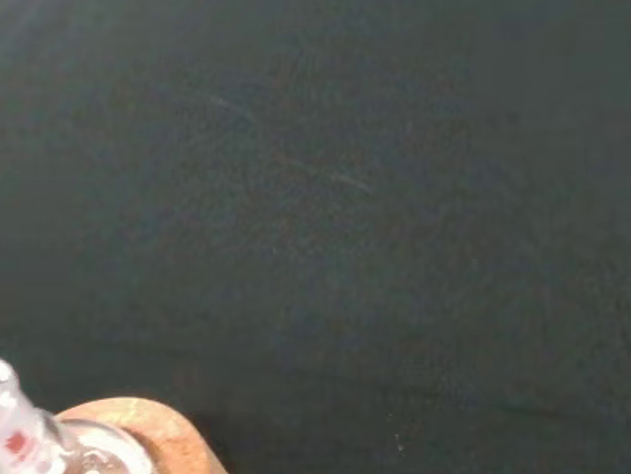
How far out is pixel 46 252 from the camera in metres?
0.41

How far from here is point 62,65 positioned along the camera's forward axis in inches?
20.20

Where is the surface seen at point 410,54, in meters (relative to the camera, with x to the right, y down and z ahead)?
(0.044, -0.084, 0.441)

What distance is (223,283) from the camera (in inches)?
14.71

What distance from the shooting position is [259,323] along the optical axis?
1.164ft

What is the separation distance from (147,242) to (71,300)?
1.48 inches

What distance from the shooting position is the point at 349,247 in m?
0.37

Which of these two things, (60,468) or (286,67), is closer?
(60,468)

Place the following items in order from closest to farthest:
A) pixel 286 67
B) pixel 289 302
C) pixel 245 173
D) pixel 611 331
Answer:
pixel 611 331 < pixel 289 302 < pixel 245 173 < pixel 286 67

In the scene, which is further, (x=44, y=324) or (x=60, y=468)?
(x=44, y=324)

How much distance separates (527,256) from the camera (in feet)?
1.12

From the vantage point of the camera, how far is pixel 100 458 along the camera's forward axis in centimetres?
27.3

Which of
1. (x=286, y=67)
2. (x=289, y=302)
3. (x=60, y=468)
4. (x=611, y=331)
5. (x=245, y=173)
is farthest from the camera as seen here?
(x=286, y=67)

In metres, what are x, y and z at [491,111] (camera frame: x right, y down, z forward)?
(0.074, -0.053, 0.400)

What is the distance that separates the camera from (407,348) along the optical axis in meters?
0.33

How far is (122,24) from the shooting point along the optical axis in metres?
0.53

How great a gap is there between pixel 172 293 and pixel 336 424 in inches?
3.79

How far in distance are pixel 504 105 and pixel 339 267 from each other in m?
0.10

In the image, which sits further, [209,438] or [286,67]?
[286,67]

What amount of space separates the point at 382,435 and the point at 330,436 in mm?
17

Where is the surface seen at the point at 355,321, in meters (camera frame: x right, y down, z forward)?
(0.014, 0.030, 0.342)

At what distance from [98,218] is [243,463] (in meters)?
0.15

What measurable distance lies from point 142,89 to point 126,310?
14.4 cm
